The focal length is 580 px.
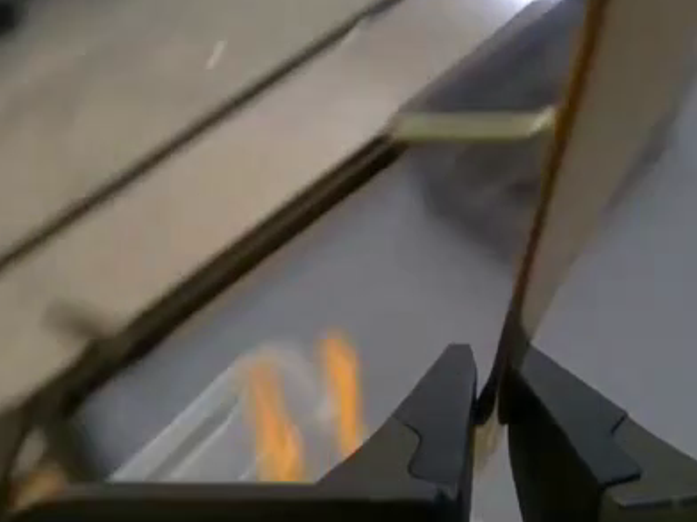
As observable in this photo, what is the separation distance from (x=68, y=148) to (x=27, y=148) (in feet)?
0.499

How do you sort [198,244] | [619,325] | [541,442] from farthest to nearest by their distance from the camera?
1. [198,244]
2. [619,325]
3. [541,442]

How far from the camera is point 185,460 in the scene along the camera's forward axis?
37.5cm

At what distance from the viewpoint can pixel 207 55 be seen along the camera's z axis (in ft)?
6.953

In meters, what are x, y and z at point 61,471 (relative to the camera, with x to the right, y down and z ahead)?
(-0.173, 0.129, 0.376)

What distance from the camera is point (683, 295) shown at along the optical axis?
358mm

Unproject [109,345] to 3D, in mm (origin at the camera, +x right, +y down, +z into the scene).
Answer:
(-158, 57, 412)

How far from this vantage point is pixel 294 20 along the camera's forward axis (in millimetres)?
2144

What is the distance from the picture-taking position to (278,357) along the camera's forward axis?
0.401 meters

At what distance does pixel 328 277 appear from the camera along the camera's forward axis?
16.90 inches

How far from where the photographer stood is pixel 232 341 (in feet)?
1.366

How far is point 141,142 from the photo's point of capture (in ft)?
6.302

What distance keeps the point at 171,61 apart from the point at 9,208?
2.381ft

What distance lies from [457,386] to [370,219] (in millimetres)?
371

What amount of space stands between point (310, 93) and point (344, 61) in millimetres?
176

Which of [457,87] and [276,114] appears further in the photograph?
[276,114]

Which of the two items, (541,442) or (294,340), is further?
(294,340)

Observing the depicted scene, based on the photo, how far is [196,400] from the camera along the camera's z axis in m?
0.397

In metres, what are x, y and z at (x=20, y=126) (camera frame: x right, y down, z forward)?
(-1.083, -0.448, 2.091)

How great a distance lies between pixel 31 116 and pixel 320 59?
3.277 ft

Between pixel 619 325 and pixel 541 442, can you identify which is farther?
pixel 619 325

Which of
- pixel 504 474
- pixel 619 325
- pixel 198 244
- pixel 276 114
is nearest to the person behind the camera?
pixel 504 474

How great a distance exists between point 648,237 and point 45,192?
1872 millimetres
